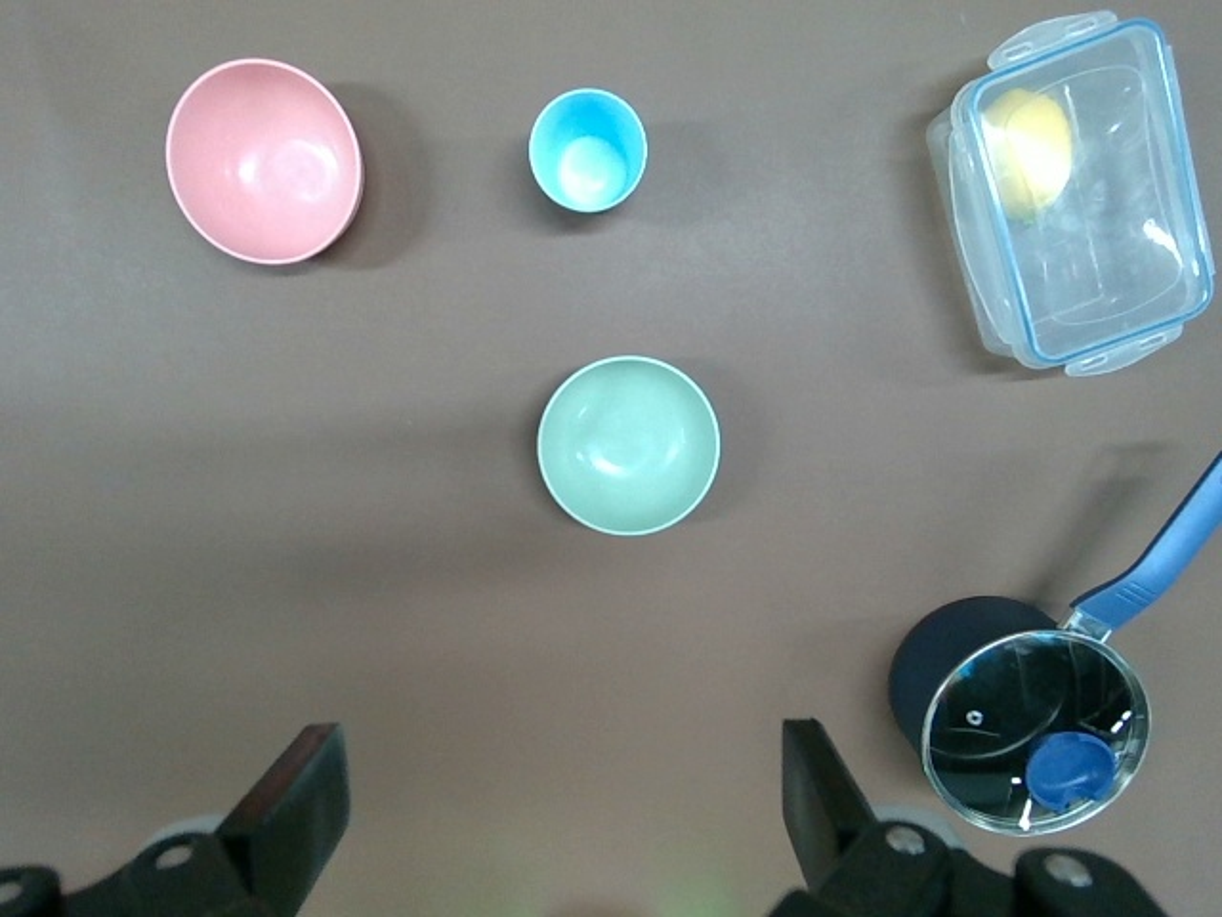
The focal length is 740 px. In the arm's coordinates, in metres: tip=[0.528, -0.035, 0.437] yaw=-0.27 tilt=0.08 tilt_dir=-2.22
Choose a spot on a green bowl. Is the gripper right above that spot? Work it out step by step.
Green bowl: pixel (631, 438)
Spot straight below the gripper: (611, 436)
Error right in the picture ≈ 0.015 m
Error up in the picture ≈ -0.002 m
Picture right, in the arm's axes = (cos(yaw), sin(yaw)) = (cos(-0.27), sin(-0.27)) = (0.964, -0.267)
Picture up, in the arm's axes = (-sin(yaw), cos(yaw)) = (0.267, 0.964)
Move = error right · picture right + error up · picture up = 0.015 · (0.964, -0.267) + (-0.002) · (0.267, 0.964) = (0.014, -0.006) m
Goal = tip + move = (0.528, -0.035) + (0.014, -0.006) = (0.542, -0.041) m
Length of the move = √(0.014² + (-0.006)²) = 0.015 m
Lined up (within 0.02 m)? 0.015 < 0.02, so yes
